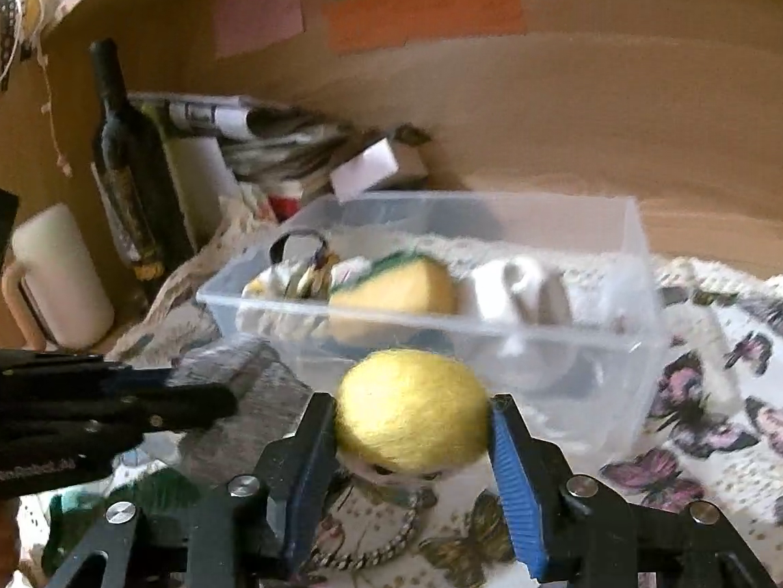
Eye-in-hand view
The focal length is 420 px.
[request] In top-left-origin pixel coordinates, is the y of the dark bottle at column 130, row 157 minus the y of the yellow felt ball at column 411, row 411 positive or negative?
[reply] negative
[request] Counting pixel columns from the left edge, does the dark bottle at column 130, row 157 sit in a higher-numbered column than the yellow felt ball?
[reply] no
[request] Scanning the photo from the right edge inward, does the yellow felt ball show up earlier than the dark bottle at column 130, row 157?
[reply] yes
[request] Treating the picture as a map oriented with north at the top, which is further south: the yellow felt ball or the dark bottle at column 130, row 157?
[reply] the yellow felt ball
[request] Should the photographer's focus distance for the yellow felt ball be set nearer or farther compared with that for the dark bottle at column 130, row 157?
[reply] nearer
